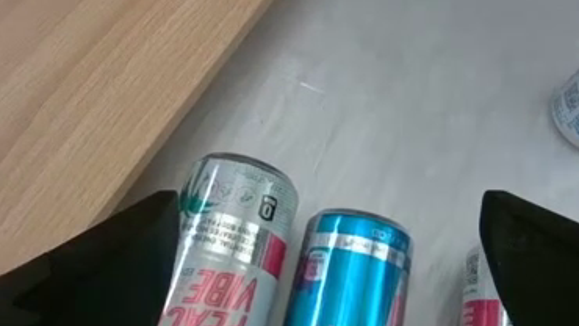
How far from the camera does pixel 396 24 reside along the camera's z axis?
0.344 meters

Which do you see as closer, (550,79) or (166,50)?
(166,50)

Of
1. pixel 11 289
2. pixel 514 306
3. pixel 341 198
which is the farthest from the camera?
pixel 341 198

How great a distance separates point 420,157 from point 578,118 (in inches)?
3.75

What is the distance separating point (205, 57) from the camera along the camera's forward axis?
262mm

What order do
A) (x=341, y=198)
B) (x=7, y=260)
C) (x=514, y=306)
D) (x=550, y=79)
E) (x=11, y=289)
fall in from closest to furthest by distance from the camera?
(x=11, y=289)
(x=514, y=306)
(x=7, y=260)
(x=341, y=198)
(x=550, y=79)

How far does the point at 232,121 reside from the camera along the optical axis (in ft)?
0.995

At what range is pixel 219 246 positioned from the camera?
0.215 meters

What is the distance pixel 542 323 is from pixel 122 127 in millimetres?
201

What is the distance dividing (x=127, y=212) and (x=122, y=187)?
0.489ft

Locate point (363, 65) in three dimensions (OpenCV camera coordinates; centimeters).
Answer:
(4.8, -6.4, 32.8)

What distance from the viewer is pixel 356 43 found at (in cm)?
33.5

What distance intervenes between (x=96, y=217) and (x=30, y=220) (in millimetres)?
28

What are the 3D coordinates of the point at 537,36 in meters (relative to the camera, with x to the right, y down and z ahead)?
(0.173, -0.088, 0.349)

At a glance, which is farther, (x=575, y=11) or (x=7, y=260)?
(x=575, y=11)

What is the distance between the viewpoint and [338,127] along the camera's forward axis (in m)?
0.308

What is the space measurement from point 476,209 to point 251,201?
141mm

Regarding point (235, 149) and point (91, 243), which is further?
point (235, 149)

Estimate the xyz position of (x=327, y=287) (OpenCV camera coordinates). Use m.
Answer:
(0.016, 0.052, 0.220)

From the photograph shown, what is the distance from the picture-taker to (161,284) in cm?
9.6

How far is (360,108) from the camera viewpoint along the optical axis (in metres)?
0.314

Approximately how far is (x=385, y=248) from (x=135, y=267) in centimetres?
16.0

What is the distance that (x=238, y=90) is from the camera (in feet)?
1.027
